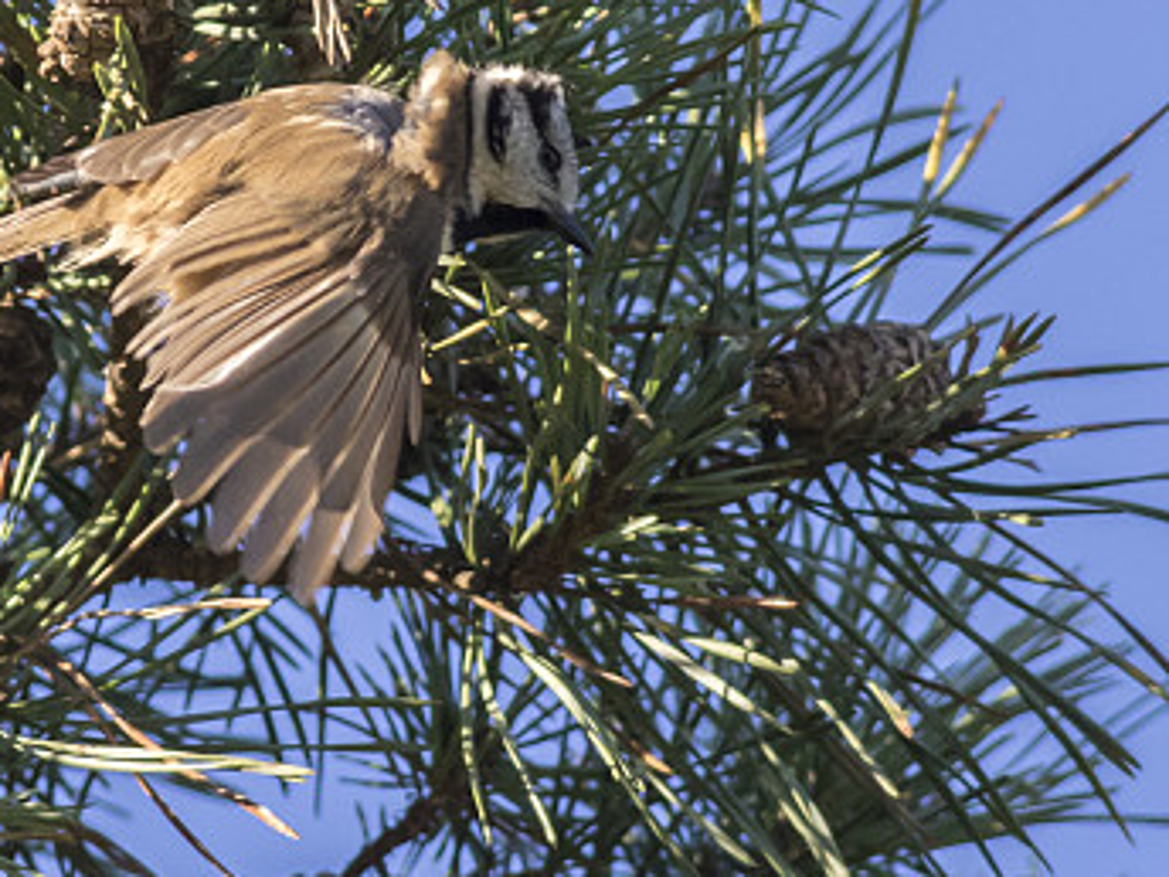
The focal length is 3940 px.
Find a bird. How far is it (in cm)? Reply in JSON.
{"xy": [293, 283], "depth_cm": 60.4}
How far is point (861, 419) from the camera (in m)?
0.59
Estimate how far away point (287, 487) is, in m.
0.54
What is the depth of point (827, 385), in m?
0.59
